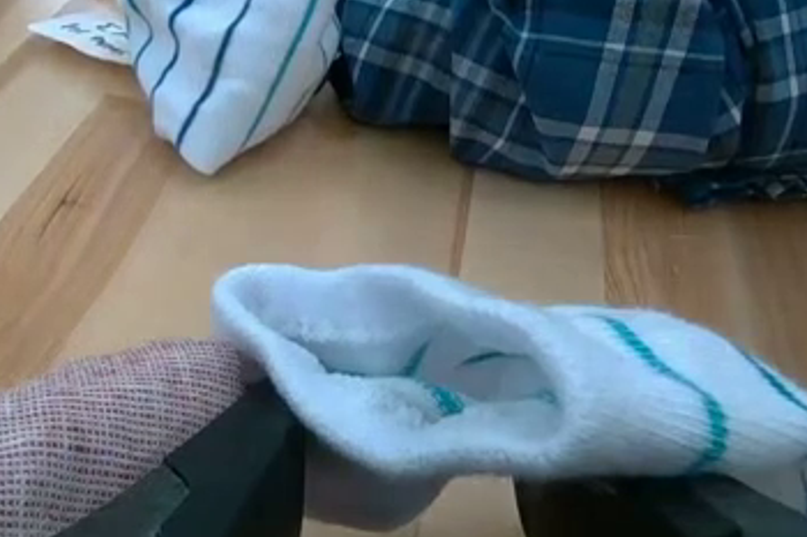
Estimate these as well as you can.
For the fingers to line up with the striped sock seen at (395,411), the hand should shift 0.3 centimeters left.
